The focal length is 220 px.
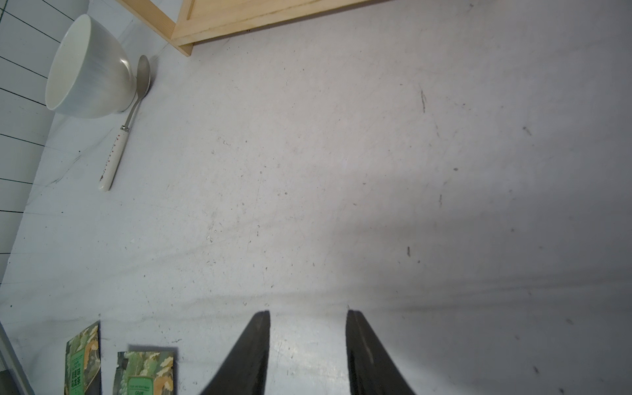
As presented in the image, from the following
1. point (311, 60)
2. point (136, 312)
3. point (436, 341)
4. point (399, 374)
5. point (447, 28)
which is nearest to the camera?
point (399, 374)

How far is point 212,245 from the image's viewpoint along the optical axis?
195 mm

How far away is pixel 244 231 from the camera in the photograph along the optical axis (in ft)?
0.598

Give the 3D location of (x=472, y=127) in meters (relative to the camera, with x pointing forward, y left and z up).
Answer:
(0.124, -0.092, 0.037)

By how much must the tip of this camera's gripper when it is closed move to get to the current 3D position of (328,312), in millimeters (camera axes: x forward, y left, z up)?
(45, -12, -17)

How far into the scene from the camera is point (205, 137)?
22.9cm

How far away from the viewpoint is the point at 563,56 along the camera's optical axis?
11.2 cm

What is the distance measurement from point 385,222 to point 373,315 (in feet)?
0.166

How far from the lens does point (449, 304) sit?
0.114 meters

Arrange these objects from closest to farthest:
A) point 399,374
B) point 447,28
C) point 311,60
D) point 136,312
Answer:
point 399,374, point 447,28, point 311,60, point 136,312

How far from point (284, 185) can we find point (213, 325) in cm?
11.9

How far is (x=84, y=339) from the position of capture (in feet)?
0.840

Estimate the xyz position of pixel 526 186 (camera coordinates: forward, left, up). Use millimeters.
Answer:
(109, -108, 5)

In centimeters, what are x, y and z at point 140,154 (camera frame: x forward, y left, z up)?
(28.2, 21.4, 5.1)

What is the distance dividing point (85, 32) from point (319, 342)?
0.440 meters

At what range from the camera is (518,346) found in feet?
0.327

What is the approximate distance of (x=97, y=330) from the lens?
24.8 cm

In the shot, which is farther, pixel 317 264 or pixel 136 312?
pixel 136 312

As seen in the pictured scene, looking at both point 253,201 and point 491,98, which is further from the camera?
point 253,201

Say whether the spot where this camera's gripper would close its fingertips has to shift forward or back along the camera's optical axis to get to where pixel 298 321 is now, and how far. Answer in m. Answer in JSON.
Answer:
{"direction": "forward", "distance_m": 0.052}

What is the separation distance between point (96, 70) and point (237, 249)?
0.889ft

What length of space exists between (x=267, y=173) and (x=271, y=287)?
82 millimetres

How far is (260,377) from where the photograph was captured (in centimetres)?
8.4

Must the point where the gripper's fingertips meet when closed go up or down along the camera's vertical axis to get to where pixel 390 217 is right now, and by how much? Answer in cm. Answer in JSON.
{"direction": "up", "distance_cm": 3.9}

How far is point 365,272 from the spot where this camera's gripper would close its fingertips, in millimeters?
53

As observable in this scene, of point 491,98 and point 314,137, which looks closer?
point 491,98

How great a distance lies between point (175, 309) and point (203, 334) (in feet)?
0.136
